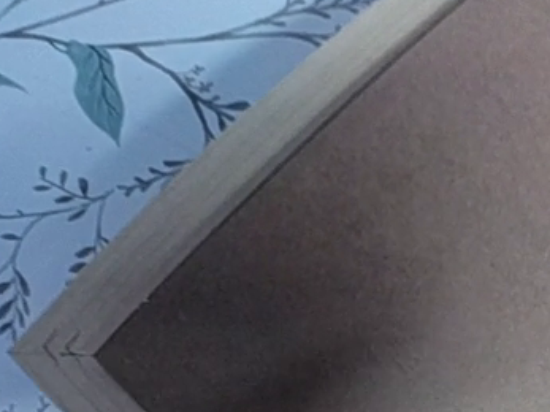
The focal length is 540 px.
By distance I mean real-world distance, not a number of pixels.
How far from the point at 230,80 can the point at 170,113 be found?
22 mm

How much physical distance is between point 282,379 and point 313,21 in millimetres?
118

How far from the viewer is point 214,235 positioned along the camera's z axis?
140mm

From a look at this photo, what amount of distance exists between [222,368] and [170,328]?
0.017 metres

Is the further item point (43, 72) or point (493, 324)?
point (43, 72)

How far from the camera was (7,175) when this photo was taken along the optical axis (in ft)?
0.534

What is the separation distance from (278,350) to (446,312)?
0.155 feet

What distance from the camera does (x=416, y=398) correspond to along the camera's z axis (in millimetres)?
137

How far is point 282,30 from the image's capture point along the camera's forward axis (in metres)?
0.178

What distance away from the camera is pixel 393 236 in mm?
143

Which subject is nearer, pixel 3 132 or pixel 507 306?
pixel 507 306

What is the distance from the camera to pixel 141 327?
0.135 m

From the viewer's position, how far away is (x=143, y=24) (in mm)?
175

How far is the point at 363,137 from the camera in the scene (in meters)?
0.147

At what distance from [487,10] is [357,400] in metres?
0.126

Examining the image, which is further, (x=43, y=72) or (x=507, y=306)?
(x=43, y=72)

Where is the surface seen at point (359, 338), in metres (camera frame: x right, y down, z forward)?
(0.022, 0.035, 0.138)

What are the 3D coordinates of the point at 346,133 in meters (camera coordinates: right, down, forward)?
(0.019, -0.020, 0.146)

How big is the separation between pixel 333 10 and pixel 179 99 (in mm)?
62

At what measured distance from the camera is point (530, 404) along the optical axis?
0.455ft

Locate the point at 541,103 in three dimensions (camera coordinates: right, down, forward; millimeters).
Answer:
(83, -33, 154)
